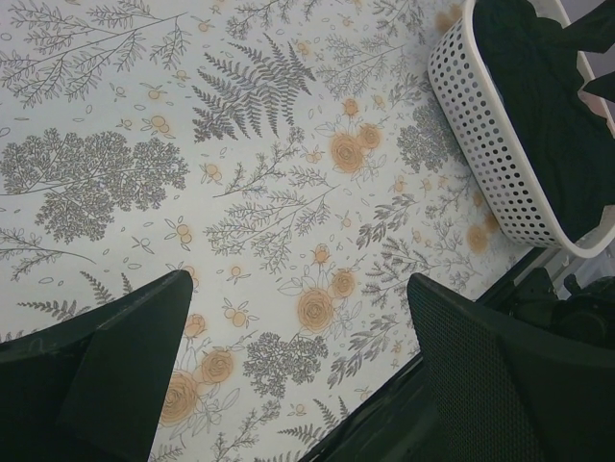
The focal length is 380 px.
Guess how far the surface at <98, 141> is from the lens. Report lengths in centimeters. No need to be exact. -> 30 cm
depth check: the surface at <549, 172> vs the surface at <493, 392>, which is farther -> The surface at <549, 172>
how much behind the surface at <25, 179> is the surface at <337, 344>
Report lengths in centimeters. No need to be exact. -> 10 cm
